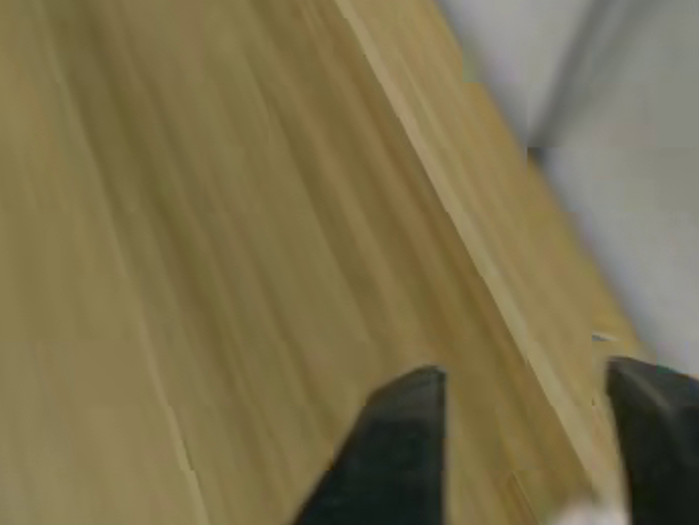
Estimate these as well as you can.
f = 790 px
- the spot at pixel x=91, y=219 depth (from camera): 316 millimeters
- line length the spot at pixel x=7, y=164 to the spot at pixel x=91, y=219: 43 millimeters
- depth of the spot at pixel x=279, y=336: 286 millimeters
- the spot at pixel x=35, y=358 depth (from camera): 285 millimeters
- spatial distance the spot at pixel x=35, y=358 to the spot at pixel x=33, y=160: 87 millimeters
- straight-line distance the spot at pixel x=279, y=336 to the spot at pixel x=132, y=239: 70 millimeters
